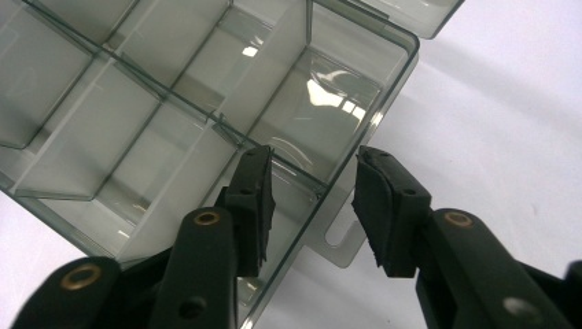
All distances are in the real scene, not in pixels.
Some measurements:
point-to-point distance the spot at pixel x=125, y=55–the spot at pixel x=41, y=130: 0.079 meters
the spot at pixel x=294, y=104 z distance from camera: 0.149 meters
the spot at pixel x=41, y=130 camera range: 0.156 meters
